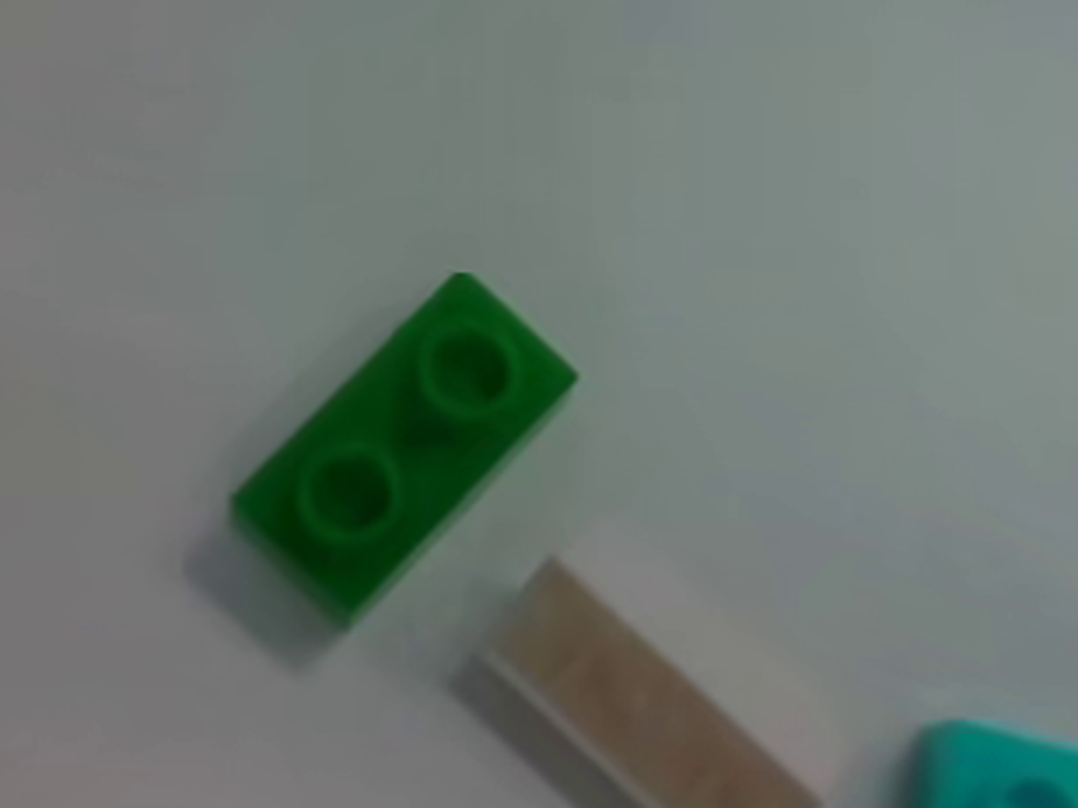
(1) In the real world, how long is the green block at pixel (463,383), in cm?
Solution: 3.0
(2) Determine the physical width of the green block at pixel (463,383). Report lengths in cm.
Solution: 1.5
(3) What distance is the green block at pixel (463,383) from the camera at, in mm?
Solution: 193
